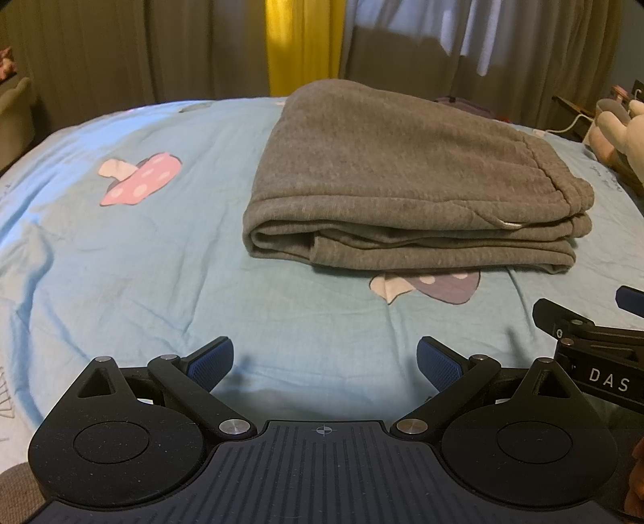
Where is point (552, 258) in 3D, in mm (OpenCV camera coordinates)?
(225, -9, 233)

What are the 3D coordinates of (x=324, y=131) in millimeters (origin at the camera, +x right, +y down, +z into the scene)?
(2, -135, 279)

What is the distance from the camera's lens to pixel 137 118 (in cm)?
43.8

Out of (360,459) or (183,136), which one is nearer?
(360,459)

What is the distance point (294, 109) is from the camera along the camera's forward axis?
0.957ft

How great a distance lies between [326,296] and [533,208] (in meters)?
0.194

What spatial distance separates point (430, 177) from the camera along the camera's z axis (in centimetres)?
25.0

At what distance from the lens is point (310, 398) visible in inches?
6.82

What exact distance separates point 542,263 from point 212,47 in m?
1.206

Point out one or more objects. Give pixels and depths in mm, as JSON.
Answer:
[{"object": "light blue bedsheet", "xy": [160, 262], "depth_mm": 228}]

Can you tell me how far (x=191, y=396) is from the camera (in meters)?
0.069

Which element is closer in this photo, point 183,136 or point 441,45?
point 183,136

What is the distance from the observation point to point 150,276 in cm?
21.8

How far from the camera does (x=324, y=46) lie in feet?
2.924

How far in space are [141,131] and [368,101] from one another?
359mm

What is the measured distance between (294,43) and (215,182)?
38.14 inches

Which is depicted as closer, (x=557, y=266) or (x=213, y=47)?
(x=557, y=266)

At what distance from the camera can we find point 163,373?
77mm
